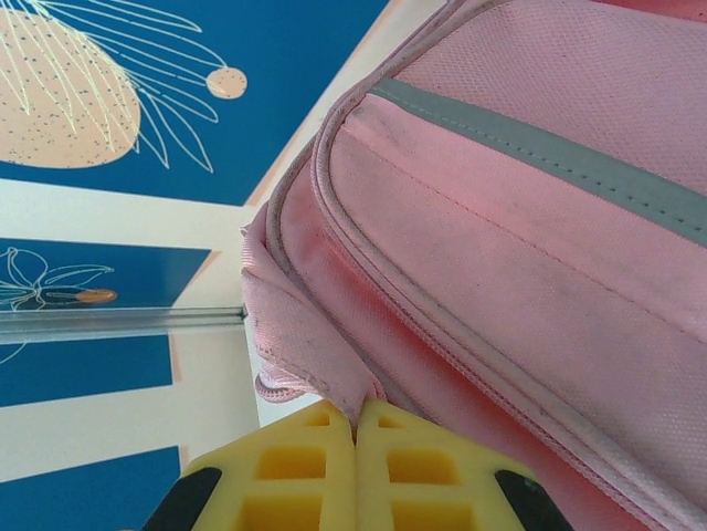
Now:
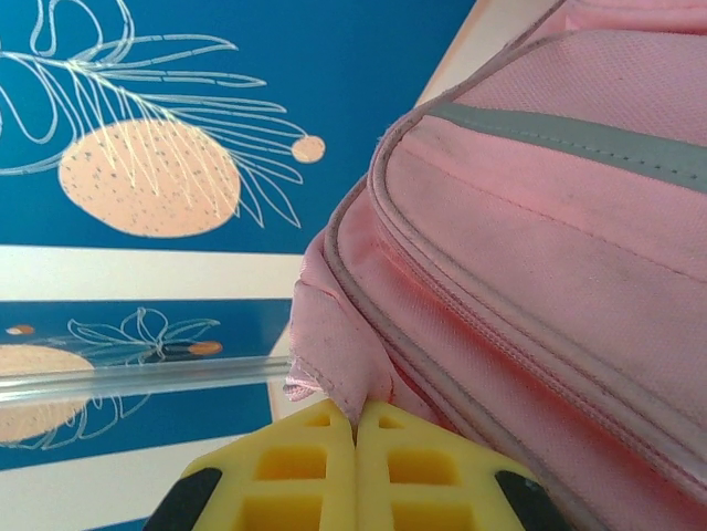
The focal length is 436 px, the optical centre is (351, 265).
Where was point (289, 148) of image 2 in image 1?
[204, 79]
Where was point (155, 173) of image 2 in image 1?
[23, 84]
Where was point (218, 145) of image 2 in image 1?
[111, 61]
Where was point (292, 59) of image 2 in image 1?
out of view
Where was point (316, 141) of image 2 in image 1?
[237, 74]
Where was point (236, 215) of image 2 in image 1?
[135, 150]
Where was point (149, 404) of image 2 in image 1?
[26, 354]
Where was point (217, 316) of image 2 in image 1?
[110, 263]
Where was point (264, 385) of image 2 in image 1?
[165, 337]
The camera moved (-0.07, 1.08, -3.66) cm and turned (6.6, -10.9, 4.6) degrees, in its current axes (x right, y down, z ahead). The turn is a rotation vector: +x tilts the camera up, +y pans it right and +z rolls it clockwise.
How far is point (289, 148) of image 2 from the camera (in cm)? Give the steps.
Match in image 1: (204, 79)
Lens distortion: small
Without the rotation = (204, 79) rotated by (-6.6, 10.9, -4.6) degrees = (284, 151)
Parallax in x = 284 - 289 = -5 px, too small to triangulate
Depth ≈ 43.8 cm
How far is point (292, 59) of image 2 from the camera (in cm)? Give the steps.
Match in image 1: out of view, so can't triangulate
Depth ≈ 35.6 cm
